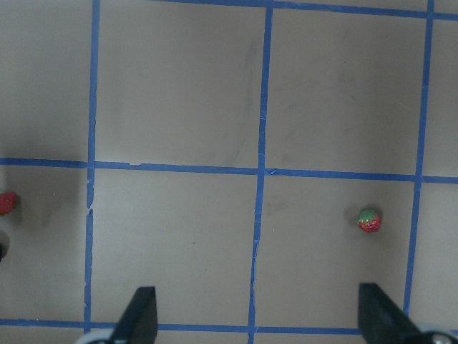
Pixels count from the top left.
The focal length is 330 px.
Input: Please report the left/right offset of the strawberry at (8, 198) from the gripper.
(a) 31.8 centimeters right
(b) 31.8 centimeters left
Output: (b) 31.8 centimeters left
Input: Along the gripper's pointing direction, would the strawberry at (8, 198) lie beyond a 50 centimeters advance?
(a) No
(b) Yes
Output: (a) No
